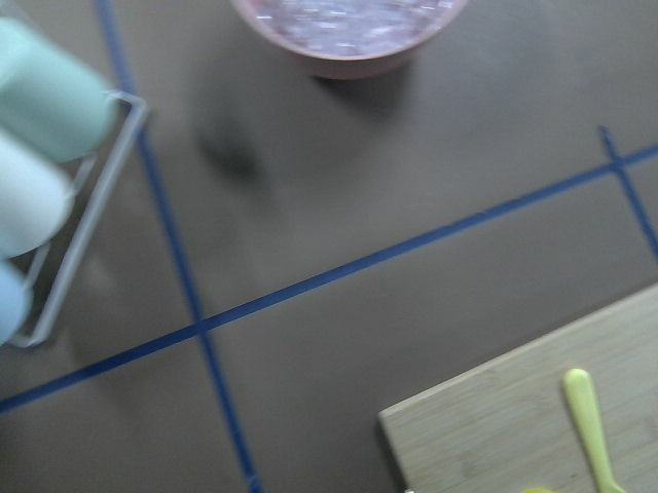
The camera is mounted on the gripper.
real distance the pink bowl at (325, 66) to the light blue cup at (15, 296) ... 28.1 centimetres
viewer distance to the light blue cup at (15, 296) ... 31.8 centimetres
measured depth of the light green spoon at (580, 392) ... 39.6 centimetres
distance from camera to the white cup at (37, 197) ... 31.8 centimetres
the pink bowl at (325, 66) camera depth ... 38.6 centimetres
